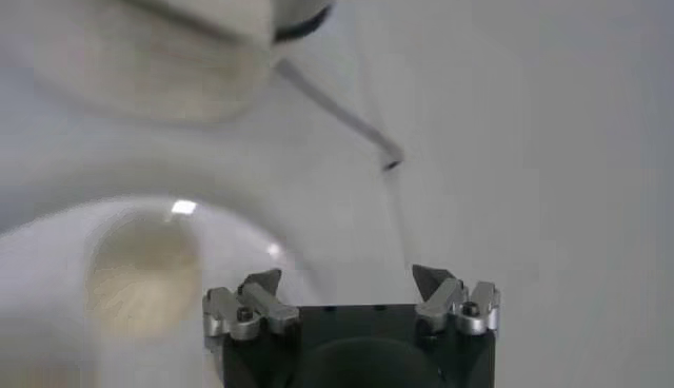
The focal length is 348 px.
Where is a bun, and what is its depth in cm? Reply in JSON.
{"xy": [142, 276], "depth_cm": 28.6}
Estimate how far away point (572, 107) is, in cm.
54.3
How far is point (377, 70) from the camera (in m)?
0.546
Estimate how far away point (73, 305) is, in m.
0.251
